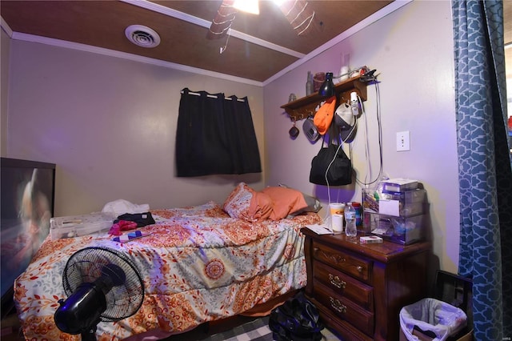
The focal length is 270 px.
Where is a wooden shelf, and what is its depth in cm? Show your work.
Pixel: (316, 99)
Opposite edges: (286, 113), (366, 83)
Apparent size = sqrt((366 - 286)^2 + (113 - 83)^2) = 85 px
Actual size: about 68.9 cm
Depth = focal length * actual size / apparent size = 270 * 68.9 / 85 = 218.9 cm
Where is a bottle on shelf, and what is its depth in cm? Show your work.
Pixel: (350, 221)
Opposite edges: (349, 202), (351, 237)
Apparent size = sqrt((351 - 349)^2 + (237 - 202)^2) = 35 px
Actual size: about 20.5 cm
Depth = focal length * actual size / apparent size = 270 * 20.5 / 35 = 158.1 cm
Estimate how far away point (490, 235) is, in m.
1.23
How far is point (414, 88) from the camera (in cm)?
159.3
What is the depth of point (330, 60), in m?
2.08
